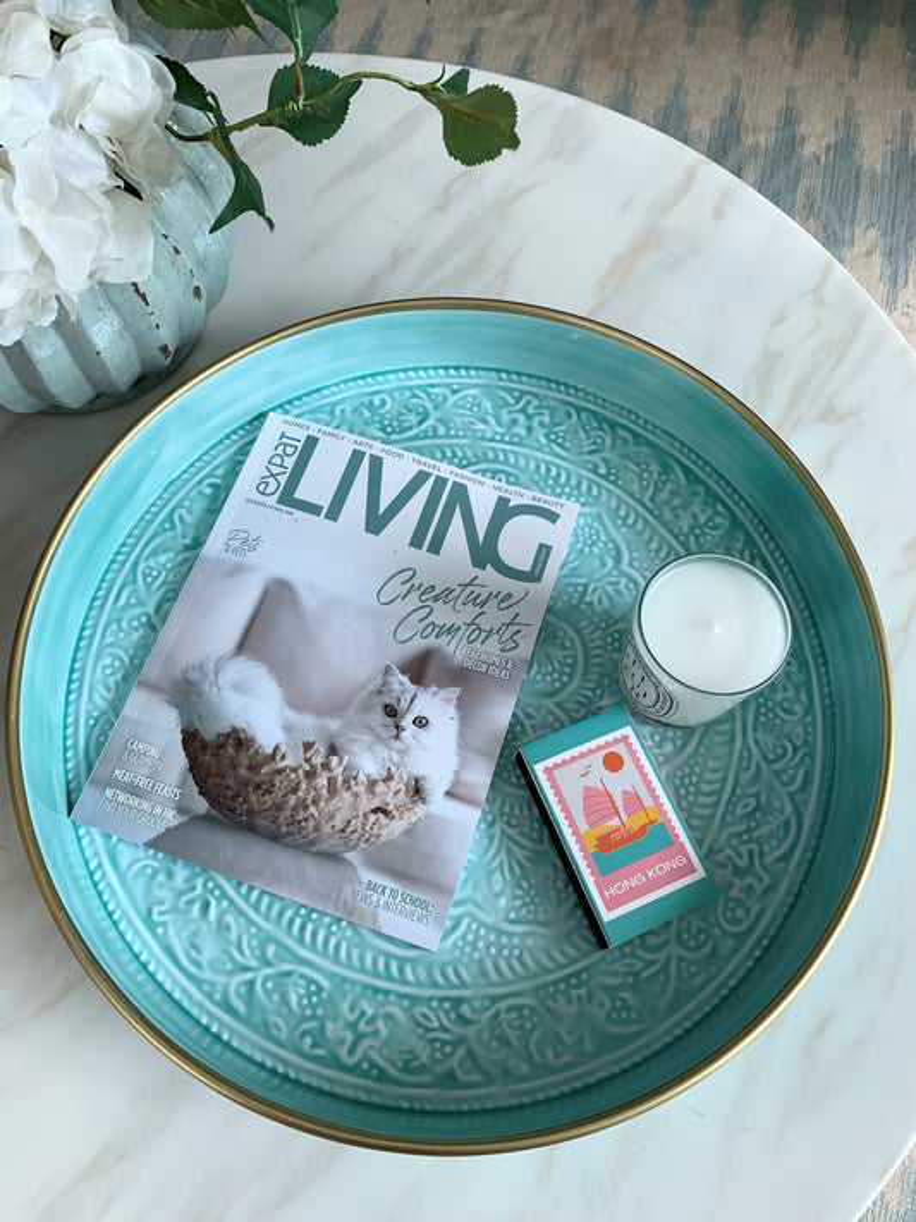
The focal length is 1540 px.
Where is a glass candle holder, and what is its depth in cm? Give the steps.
Position in the image: (703, 640)
Edges: (636, 710), (763, 574)
Apparent span = √((763 - 636)² + (710 - 574)²) = 186 px
Physical span ≈ 10.2 cm
Depth = focal length · physical span / apparent span = 1540 · 10.2 / 186 = 84.5 cm
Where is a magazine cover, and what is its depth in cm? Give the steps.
Position in the image: (335, 676)
Edges: (238, 877), (444, 464)
Apparent span = √((444 - 238)² + (877 - 464)²) = 462 px
Physical span ≈ 26.3 cm
Depth = focal length · physical span / apparent span = 1540 · 26.3 / 462 = 87.7 cm
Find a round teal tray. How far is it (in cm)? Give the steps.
Position in the image: (511, 906)
Edges: (284, 1119), (669, 356)
Apparent span = √((669 - 284)² + (1119 - 356)²) = 855 px
Physical span ≈ 47.7 cm
Depth = focal length · physical span / apparent span = 1540 · 47.7 / 855 = 85.9 cm
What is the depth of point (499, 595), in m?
0.901
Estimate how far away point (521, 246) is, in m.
0.992
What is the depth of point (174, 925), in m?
0.835
